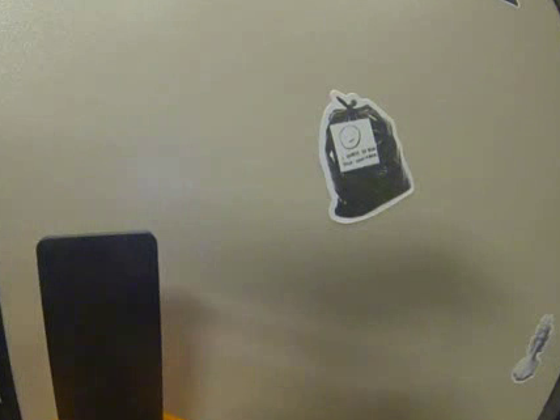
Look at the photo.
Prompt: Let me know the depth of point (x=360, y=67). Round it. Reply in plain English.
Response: 14 centimetres.

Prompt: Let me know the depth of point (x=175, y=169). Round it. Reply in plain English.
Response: 15 centimetres.

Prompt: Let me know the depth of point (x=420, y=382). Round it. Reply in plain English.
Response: 15 centimetres.

